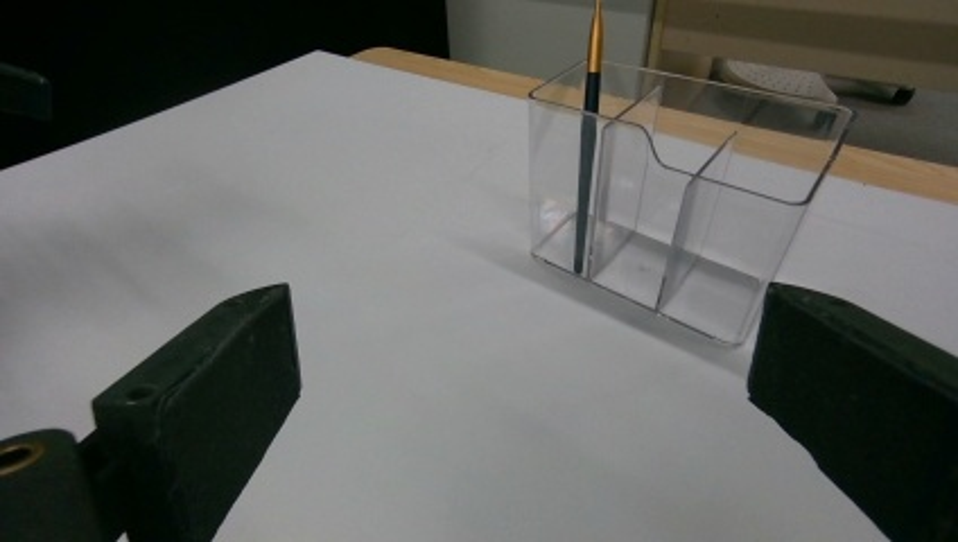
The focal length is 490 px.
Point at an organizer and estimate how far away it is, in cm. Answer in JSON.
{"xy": [669, 143], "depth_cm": 25.7}
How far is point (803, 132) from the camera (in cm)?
21.6
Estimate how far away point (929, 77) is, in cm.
105.5
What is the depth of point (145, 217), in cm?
36.4
